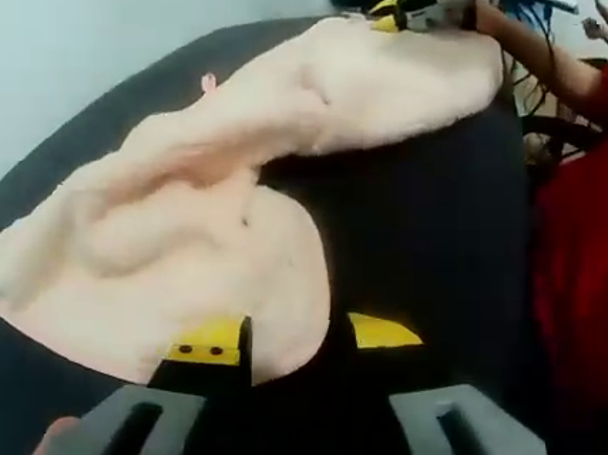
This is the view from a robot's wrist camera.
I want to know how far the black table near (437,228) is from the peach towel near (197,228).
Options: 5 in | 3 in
5 in
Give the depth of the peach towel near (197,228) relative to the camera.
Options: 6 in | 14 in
6 in
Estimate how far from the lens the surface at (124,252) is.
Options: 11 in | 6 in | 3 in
6 in
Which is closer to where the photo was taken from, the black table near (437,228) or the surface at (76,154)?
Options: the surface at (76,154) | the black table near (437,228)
the black table near (437,228)
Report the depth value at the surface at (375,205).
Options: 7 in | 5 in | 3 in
7 in
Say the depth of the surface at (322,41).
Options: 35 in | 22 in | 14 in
14 in
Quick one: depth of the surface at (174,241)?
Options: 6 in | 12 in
6 in
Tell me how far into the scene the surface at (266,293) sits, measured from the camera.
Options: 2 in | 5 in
5 in
